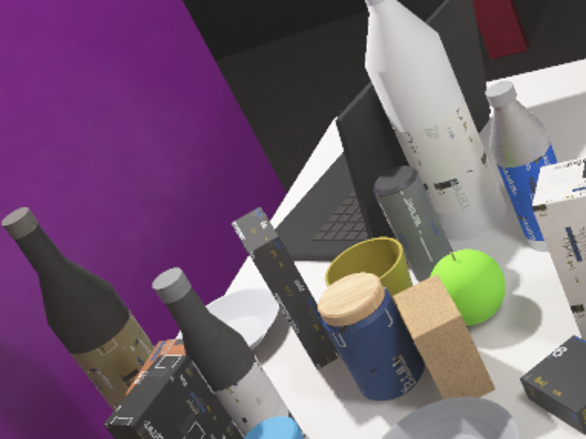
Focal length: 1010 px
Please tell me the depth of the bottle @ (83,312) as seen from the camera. approximately 41.2 in
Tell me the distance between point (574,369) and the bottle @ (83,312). approximately 19.4 in
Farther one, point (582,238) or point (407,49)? point (407,49)
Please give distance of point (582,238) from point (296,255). approximately 20.9 in
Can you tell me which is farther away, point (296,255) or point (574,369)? point (296,255)
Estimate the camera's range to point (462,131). approximately 45.1 in
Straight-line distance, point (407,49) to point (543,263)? approximately 10.8 in
